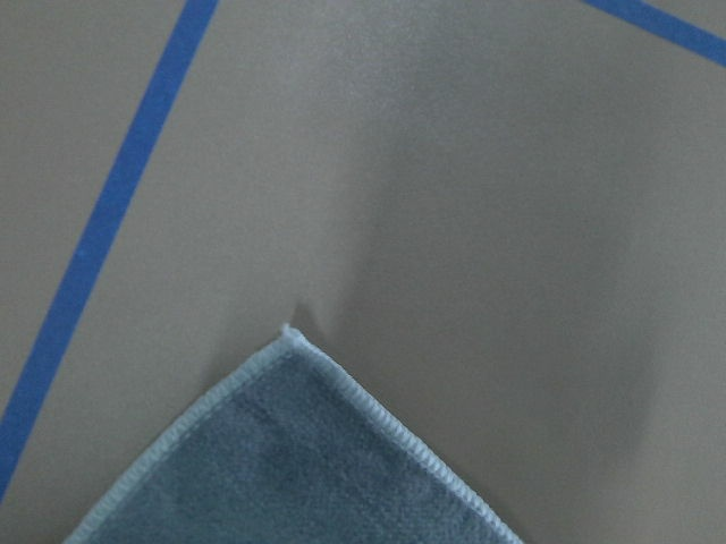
Let me know whether the surface at column 293, row 347 is farther from the camera than 40 centimeters.
Answer: no
Give me the range from the camera to the surface at column 251, row 240. Measure in centimetres.
Answer: Approximately 17.8 centimeters.
Between the surface at column 466, row 353 and the surface at column 234, row 477, how far is it, in centimetres?
Answer: Somewhere around 8.8 centimeters.
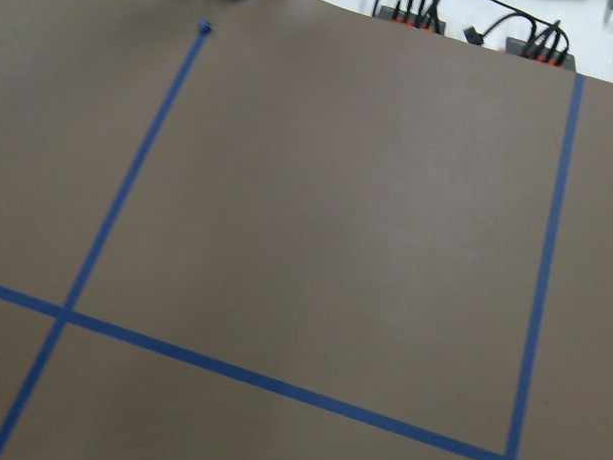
Let me know whether the surface at column 76, row 241 is farther from the camera than 59 centimeters.
Answer: no
Give me the range from the camera to the surface at column 457, row 382. Measure in centimetres.
Answer: Approximately 39.1 centimeters.
Between the surface at column 354, row 161 and the surface at column 76, row 241, how far is it, in centimetres?
Answer: Somewhere around 26.9 centimeters.
